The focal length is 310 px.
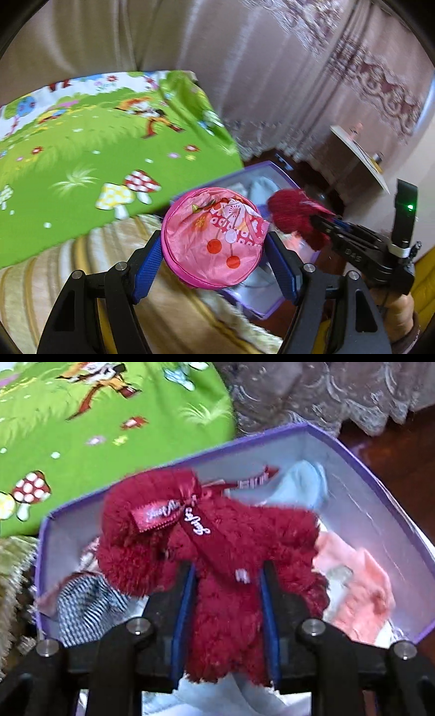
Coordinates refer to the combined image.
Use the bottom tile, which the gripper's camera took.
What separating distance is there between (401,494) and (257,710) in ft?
3.422

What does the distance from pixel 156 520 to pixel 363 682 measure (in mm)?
96

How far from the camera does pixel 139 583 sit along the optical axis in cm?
13.1

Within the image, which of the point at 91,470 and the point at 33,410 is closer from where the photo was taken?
the point at 91,470

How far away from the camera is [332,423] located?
0.940 m

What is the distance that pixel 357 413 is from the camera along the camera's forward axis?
98.2 centimetres

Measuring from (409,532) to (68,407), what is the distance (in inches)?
18.50

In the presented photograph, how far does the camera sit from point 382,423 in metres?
0.968

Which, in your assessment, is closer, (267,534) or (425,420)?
(267,534)

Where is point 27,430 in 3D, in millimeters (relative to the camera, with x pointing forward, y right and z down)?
(380, -291, -150)

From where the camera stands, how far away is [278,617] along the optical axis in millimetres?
88

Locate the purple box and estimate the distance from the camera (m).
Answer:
(362, 510), 0.285 m

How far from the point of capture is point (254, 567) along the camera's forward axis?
0.111m

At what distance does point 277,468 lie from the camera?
343 millimetres

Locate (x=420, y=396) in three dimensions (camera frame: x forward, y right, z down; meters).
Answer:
(1.003, 0.878, -0.577)

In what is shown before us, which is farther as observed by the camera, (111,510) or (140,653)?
(111,510)

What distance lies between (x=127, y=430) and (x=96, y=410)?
8.4 cm

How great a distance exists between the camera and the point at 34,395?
1.477 ft
